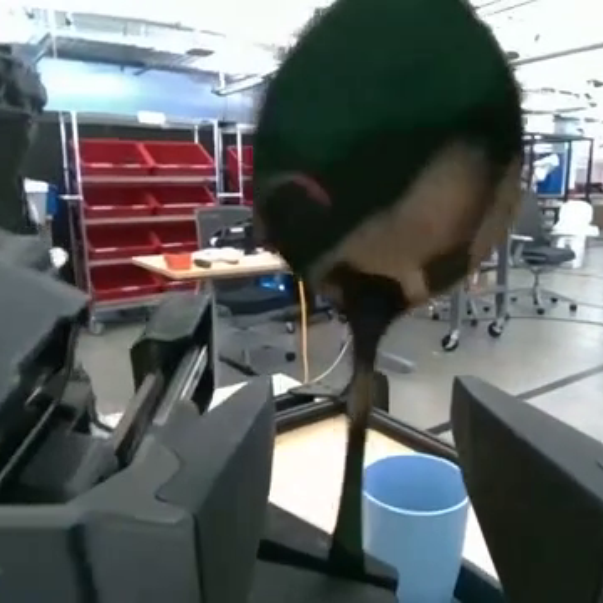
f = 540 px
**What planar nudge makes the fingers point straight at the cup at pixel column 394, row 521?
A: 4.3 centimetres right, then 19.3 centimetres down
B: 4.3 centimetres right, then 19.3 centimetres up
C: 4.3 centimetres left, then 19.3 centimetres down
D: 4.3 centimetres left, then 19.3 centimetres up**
A: 4.3 centimetres right, then 19.3 centimetres down

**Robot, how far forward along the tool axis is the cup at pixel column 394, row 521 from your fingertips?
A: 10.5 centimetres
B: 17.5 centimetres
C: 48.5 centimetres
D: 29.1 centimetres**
B: 17.5 centimetres

